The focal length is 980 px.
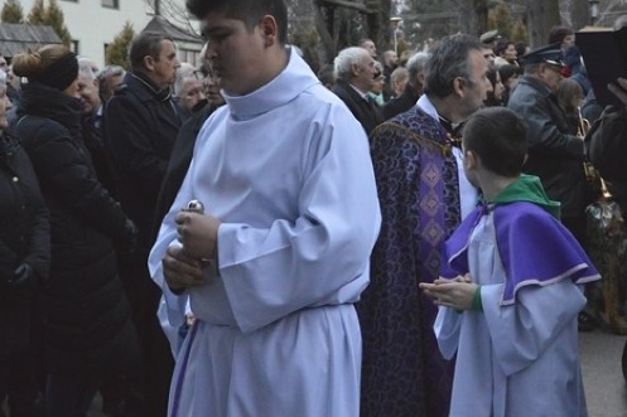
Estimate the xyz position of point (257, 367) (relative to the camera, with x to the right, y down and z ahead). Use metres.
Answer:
(-0.16, 0.45, 2.81)

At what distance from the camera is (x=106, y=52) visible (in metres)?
41.6

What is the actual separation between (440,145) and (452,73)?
329 millimetres

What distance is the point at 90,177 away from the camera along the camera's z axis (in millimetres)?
5149

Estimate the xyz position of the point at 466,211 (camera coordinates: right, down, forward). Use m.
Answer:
(0.65, 0.01, 4.22)

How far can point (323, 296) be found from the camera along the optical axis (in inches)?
110

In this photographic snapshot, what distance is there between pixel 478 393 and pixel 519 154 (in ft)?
3.06

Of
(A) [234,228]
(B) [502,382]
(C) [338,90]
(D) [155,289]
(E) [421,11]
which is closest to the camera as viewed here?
(A) [234,228]

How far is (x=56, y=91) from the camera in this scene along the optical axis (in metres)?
5.16

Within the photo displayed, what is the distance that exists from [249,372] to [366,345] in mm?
1328

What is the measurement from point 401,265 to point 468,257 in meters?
0.31

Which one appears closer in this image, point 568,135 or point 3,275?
point 3,275

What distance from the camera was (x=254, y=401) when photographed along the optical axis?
2.81 metres

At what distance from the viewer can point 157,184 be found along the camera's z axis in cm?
562

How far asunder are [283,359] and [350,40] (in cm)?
1085

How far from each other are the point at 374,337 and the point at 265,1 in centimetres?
164

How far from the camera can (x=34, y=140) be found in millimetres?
5065

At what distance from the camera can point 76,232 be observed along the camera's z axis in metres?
5.12

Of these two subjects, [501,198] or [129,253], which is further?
[129,253]

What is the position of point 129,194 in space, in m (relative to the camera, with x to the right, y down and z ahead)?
(-1.09, -0.08, 5.75)

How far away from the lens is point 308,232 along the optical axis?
2699 millimetres

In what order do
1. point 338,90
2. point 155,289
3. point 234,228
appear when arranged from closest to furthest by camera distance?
1. point 234,228
2. point 155,289
3. point 338,90
